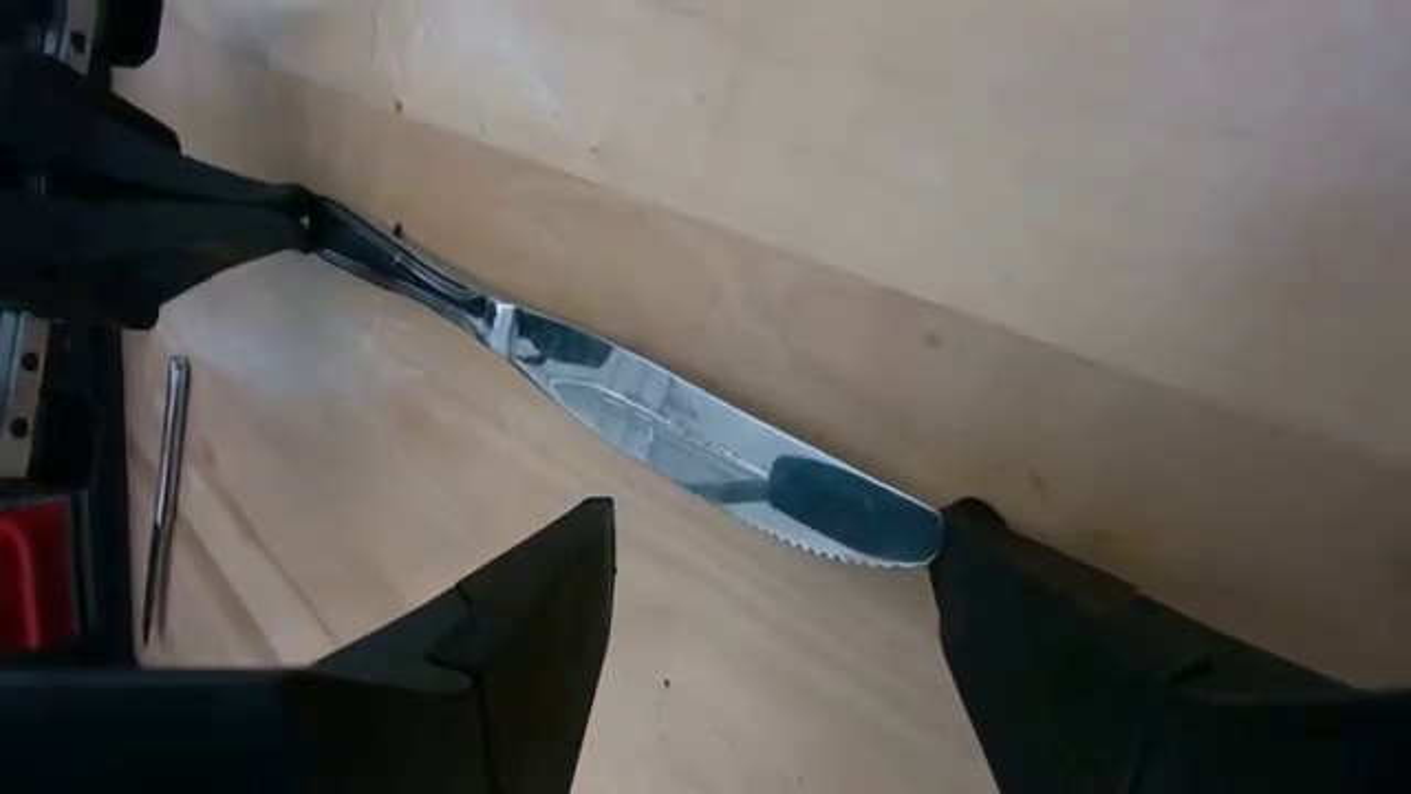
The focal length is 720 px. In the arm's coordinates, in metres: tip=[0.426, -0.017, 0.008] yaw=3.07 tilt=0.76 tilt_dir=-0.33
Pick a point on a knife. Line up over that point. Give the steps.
Knife: at (722, 453)
Going straight down, the gripper lands at: (810, 509)
Error right in the picture ≈ -0.019 m
Error up in the picture ≈ 0.007 m
Picture right, in the arm's axes = (cos(yaw), sin(yaw)) = (cos(3.07), sin(3.07)) = (-0.997, 0.072)
Picture up, in the arm's axes = (-sin(yaw), cos(yaw)) = (-0.072, -0.997)
Move = error right × picture right + error up × picture up = -0.019 × (-0.997, 0.072) + 0.007 × (-0.072, -0.997) = (0.018, -0.008) m
Target = tip + move = (0.426, -0.017) + (0.018, -0.008) = (0.444, -0.025) m
Length of the move = √(0.018² + (-0.008)²) = 0.01970 m
Lined up before moving (within 0.02 m)? 0.01970 < 0.02, so yes
